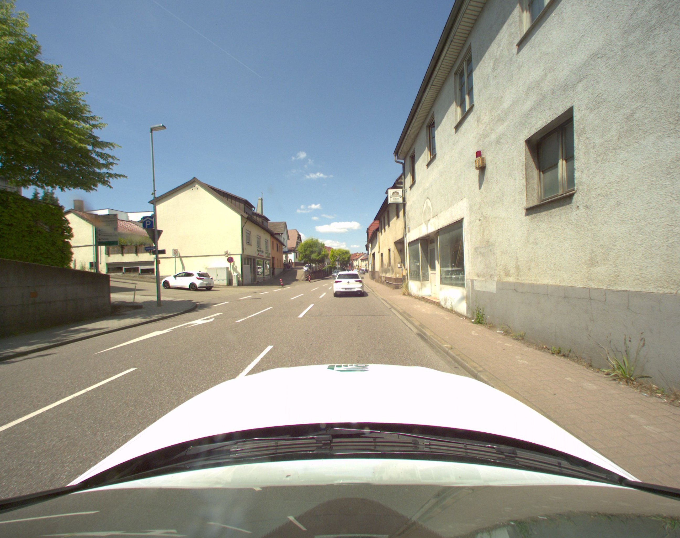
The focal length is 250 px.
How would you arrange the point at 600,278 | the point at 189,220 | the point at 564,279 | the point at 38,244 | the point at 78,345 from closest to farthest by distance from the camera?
1. the point at 600,278
2. the point at 564,279
3. the point at 78,345
4. the point at 38,244
5. the point at 189,220

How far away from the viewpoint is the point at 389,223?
18718mm

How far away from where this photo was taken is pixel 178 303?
12684 millimetres

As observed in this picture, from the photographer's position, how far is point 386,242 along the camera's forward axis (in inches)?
780

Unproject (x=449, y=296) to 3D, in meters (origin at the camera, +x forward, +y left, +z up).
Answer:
(7.87, -3.23, -0.88)

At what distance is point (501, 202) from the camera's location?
5.15 metres

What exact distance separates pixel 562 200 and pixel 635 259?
1.26 m

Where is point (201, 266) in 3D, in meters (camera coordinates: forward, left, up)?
(25.40, 14.26, 0.07)

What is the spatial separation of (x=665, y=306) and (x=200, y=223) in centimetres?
2918

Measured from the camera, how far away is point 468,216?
6.47 metres

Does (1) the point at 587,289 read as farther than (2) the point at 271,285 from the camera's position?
No

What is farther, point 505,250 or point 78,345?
point 78,345

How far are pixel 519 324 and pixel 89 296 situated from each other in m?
12.6

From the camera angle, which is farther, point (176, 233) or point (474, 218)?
point (176, 233)

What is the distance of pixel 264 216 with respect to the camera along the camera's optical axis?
33942 millimetres

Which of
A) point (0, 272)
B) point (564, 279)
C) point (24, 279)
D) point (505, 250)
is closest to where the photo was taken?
point (564, 279)

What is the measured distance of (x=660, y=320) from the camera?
2.55 metres

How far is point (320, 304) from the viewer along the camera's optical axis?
439 inches

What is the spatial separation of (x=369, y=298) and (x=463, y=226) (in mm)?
7418

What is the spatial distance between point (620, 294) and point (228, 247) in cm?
2672

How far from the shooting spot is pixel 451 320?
6.39m

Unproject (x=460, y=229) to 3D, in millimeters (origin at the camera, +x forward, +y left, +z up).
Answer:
(6978, -3174, 1018)

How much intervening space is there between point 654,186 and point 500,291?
290cm
